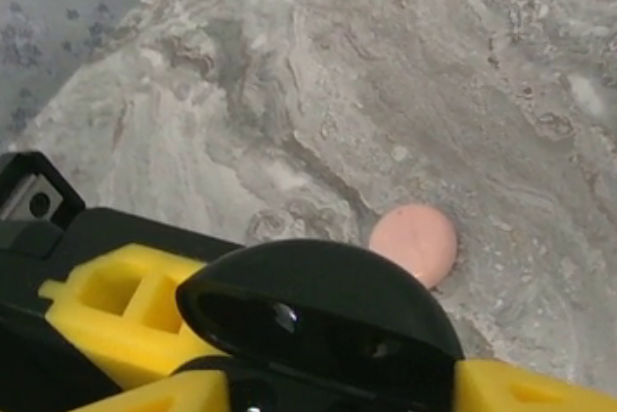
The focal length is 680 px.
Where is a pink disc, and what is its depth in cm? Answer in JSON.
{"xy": [413, 238], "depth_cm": 36.5}
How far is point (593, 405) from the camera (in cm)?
7.5
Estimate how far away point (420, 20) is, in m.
0.474
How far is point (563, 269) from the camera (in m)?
0.341
